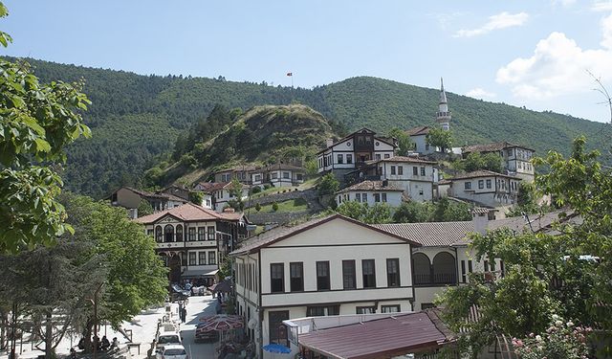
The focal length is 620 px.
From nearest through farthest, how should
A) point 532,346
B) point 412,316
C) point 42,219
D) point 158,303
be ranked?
point 42,219 < point 532,346 < point 412,316 < point 158,303

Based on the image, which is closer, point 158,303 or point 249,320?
point 249,320

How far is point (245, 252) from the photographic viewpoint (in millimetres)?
33844

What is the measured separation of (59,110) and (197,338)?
3052 cm

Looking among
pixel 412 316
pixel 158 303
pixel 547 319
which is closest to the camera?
pixel 547 319

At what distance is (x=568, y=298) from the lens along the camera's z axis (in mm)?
13297

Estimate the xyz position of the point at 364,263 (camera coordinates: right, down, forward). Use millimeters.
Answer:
(3085, 4414, 32281)

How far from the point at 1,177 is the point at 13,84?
1.08m

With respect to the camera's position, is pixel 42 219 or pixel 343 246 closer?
pixel 42 219

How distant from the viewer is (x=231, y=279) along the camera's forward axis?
161 ft

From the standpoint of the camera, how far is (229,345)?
106ft

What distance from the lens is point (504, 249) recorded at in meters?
13.7

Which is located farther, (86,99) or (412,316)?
(412,316)

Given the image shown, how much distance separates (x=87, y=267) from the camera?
29.6m

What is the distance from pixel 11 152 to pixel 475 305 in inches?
476

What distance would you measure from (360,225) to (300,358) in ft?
33.6

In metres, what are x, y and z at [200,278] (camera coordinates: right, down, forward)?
(-12.49, 11.64, 72.75)

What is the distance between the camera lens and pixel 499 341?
12.8 meters

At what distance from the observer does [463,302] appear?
13.9 meters

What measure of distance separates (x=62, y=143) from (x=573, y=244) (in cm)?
1013

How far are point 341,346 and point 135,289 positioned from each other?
1923 centimetres

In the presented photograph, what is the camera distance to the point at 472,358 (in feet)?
42.9

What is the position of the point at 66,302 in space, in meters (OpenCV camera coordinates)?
(-10.79, 5.51, 27.72)
